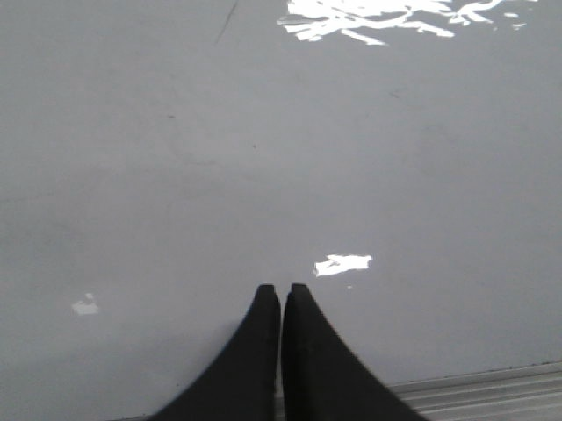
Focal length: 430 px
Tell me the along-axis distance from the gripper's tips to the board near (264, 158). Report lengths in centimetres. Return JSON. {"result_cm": 4.7}
